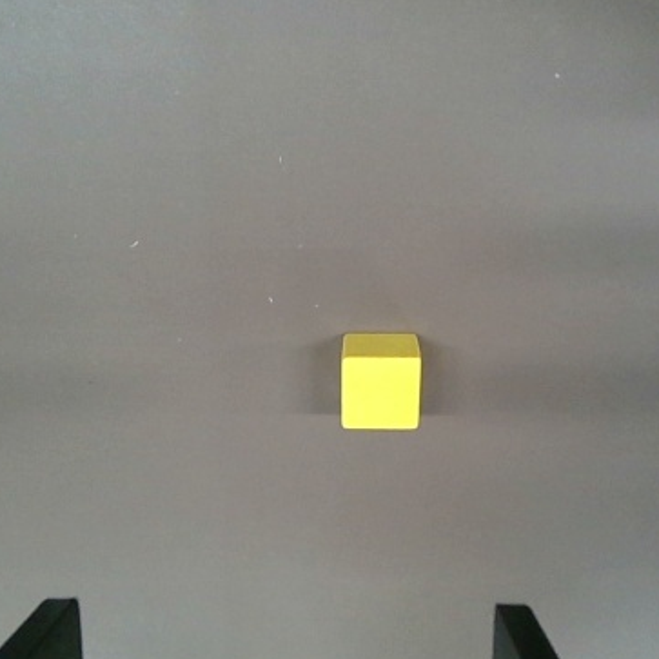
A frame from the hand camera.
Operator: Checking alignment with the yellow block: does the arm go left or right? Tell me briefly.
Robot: I'm going with right.
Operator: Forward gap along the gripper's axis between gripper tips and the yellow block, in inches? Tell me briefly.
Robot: Close to 10.8 inches.
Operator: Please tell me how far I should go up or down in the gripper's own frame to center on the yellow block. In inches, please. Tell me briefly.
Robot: Go 1.2 inches up.
